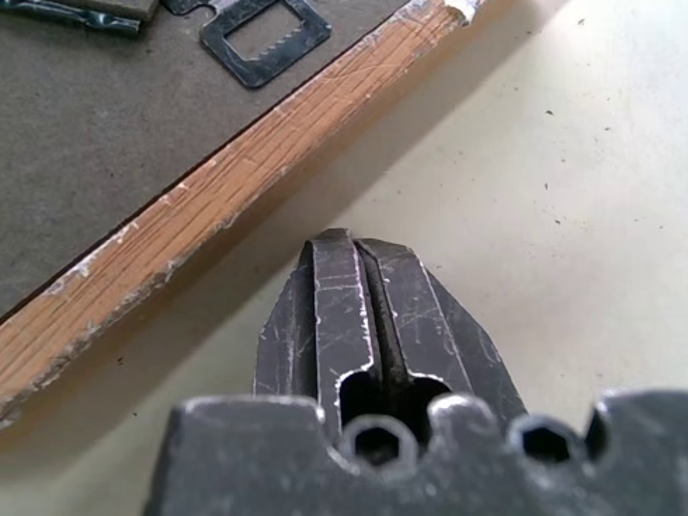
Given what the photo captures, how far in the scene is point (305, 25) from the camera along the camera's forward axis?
10.0cm

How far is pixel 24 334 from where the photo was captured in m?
0.071

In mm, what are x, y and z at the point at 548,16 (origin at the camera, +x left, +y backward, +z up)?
(-52, -143, 62)

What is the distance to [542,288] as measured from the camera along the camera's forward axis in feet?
0.399

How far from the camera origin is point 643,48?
0.481ft

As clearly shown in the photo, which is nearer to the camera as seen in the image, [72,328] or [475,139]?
[72,328]

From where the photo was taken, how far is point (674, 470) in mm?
47

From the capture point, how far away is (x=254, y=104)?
0.090m

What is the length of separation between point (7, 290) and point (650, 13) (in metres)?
0.165

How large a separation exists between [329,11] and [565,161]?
0.067m

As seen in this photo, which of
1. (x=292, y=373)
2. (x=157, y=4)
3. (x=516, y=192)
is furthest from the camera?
(x=516, y=192)

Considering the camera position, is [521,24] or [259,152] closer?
[259,152]

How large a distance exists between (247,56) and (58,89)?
3.2 centimetres

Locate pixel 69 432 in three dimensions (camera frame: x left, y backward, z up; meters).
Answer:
(0.048, -0.094, -0.031)

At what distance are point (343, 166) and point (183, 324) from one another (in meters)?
0.044

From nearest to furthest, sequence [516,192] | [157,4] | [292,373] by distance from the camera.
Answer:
[292,373] < [157,4] < [516,192]

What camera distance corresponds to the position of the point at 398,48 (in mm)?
97

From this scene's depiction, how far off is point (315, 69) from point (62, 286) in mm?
54

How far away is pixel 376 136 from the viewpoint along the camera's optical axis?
0.385 feet

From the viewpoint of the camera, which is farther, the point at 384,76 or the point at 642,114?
the point at 642,114

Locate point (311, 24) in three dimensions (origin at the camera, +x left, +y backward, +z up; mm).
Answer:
(6, -100, 43)

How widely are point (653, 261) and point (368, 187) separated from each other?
6.8cm

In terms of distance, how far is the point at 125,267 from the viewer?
0.077 m
